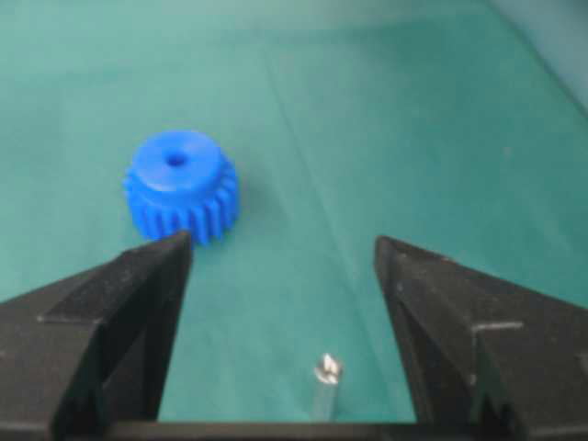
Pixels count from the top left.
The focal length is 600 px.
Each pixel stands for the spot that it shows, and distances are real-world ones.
Operator: What distance is there between point 176,135 and point 493,232?
Robot: approx. 0.199 m
Operator: Find the depth of point 277,115.
Robot: approx. 0.432 m
Operator: Judge whether point 226,141 lies more than 0.22 m away from the camera.
Robot: yes
Operator: What's the camera's distance to point 176,135?
Robot: approx. 0.352 m
Operator: How long would a straight line from point 427,176 to point 563,276 be?
Robot: approx. 0.104 m
Operator: Work out which of point 460,155 and point 563,276 is closer to the camera.
Robot: point 563,276
Operator: So how far away from us is point 493,232 in this picture?
Robot: approx. 0.364 m
Operator: Range to point 427,176?
Robot: approx. 0.394 m
